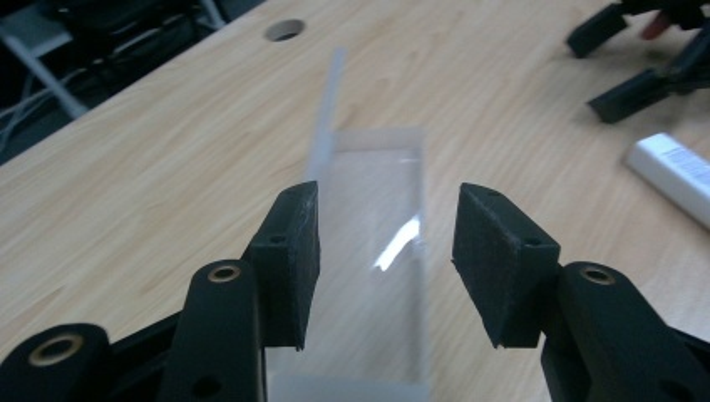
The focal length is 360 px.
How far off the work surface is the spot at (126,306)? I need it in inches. 0.0 inches.
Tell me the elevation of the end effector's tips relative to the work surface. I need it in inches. 4.1 inches.
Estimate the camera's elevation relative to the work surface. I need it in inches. 7.8 inches.
